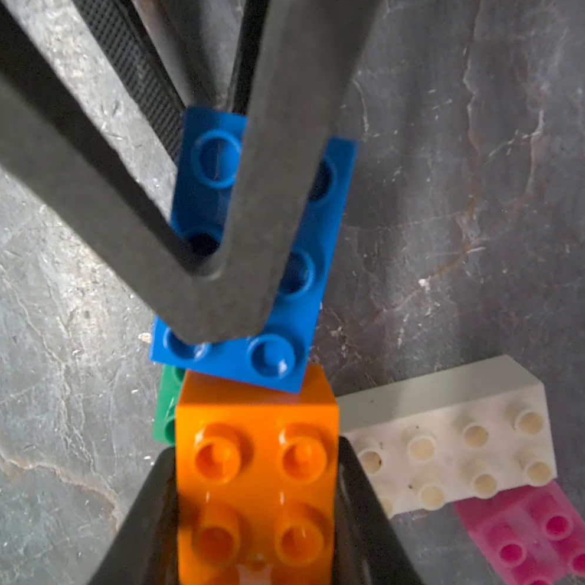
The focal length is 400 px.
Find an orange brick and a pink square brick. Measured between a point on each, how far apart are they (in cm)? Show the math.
Orange brick: at (256, 438), depth: about 8.1 cm
Pink square brick: at (528, 529), depth: about 13.0 cm
Offset across the image: about 10.3 cm
Depth offset = 13.0 - 8.1 = 4.9 cm
Straight-line distance = sqrt(offset across the image^2 + depth offset^2) = sqrt(10.3^2 + 4.9^2) = 11.4 cm
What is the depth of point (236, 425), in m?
0.080
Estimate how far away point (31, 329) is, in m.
0.143
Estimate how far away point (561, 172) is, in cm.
12.6
